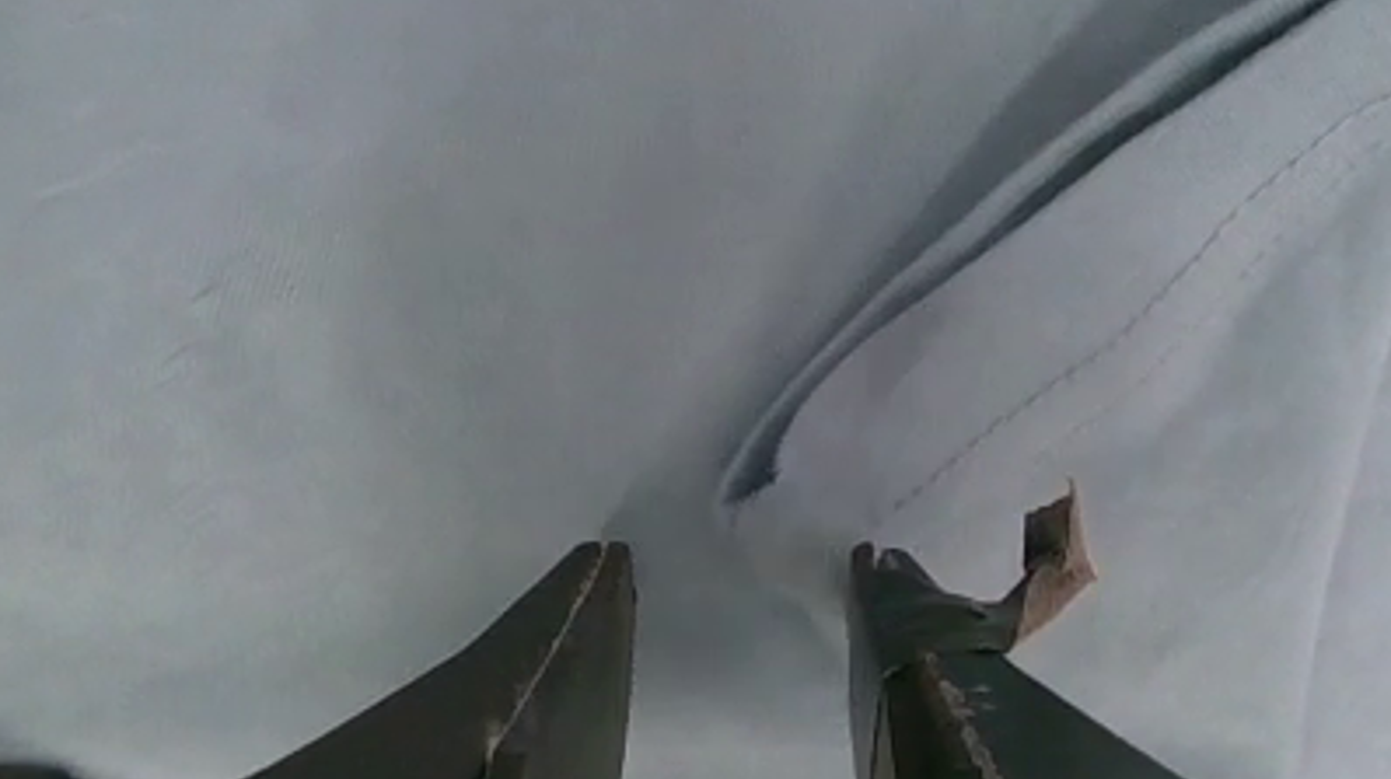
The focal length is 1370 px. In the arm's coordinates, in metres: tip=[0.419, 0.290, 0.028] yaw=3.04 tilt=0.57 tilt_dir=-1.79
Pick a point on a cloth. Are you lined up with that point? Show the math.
Cloth: at (340, 68)
Where the gripper would land: (733, 569)
Error right in the picture ≈ -0.039 m
Error up in the picture ≈ 0.054 m
Picture right, in the arm's axes = (cos(yaw), sin(yaw)) = (cos(3.04), sin(3.04)) = (-0.995, 0.101)
Picture up, in the arm's axes = (-sin(yaw), cos(yaw)) = (-0.101, -0.995)
Move = error right × picture right + error up × picture up = -0.039 × (-0.995, 0.101) + 0.054 × (-0.101, -0.995) = (0.033, -0.058) m
Goal = tip + move = (0.419, 0.290) + (0.033, -0.058) = (0.452, 0.232) m
Length of the move = √(0.033² + (-0.058)²) = 0.067 m
Lined up (within 0.02 m)? 0.067 ≥ 0.02, so no
